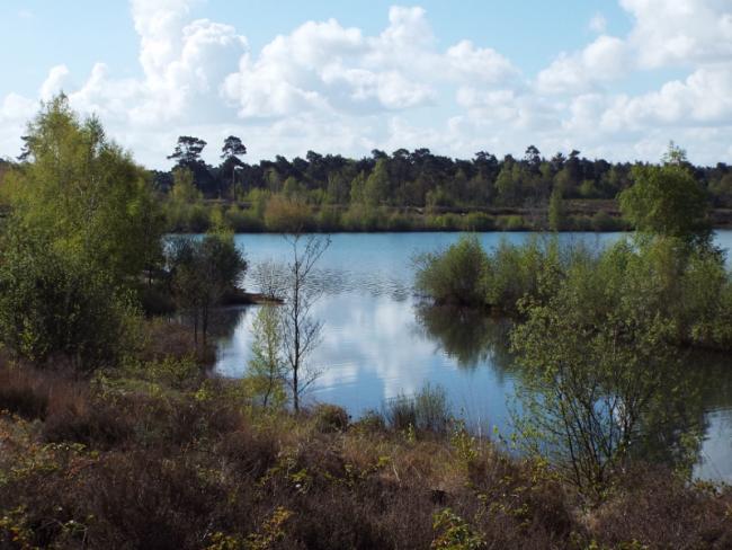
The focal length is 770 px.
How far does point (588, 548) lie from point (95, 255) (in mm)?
20182

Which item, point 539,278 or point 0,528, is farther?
point 539,278

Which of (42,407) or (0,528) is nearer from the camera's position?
(0,528)

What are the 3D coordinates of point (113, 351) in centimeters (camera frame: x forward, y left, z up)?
(1605, 530, -159)

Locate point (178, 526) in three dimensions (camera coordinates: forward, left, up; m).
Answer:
(5.93, 1.45, -1.95)

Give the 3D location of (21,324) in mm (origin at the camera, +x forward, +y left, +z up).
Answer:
(15031, 6754, -962)

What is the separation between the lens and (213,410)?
431 inches

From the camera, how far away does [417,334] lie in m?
38.8

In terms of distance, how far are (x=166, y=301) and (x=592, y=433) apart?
37595 mm

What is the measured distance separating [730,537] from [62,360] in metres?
12.2

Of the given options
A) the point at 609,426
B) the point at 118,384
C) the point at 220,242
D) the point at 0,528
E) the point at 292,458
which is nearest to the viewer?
the point at 0,528

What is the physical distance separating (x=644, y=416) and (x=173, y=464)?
9126mm

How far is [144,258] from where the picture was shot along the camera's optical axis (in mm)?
42938

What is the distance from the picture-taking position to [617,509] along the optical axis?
8.24 metres

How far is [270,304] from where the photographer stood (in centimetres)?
3941

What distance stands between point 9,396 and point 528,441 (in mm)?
8237

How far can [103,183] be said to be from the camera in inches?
1426

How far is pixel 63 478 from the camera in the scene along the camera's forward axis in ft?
21.9

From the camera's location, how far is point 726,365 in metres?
31.0

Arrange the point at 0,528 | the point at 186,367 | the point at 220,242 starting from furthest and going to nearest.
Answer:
the point at 220,242 → the point at 186,367 → the point at 0,528

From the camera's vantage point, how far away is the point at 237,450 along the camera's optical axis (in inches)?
344

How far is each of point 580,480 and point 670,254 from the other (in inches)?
1107

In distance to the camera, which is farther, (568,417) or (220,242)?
(220,242)
